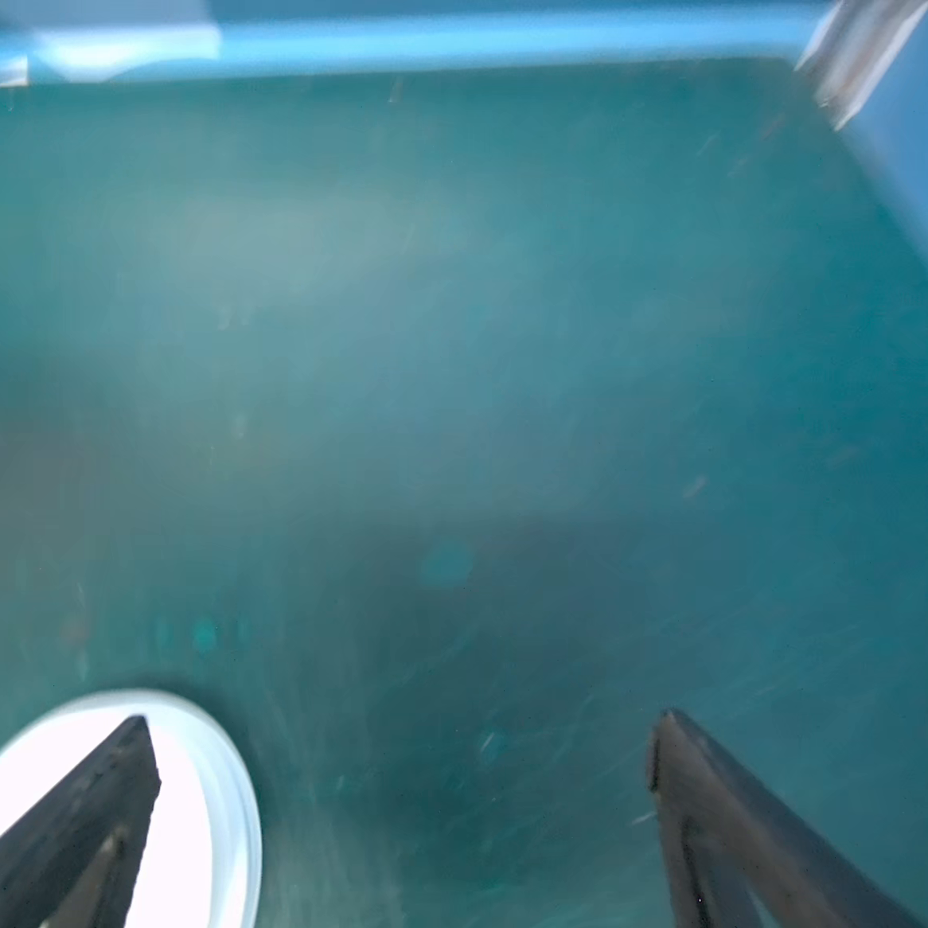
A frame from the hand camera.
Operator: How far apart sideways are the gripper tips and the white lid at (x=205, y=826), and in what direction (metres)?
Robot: Left by 0.051 m.
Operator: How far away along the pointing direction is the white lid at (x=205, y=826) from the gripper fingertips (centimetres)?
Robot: 2.5 cm.
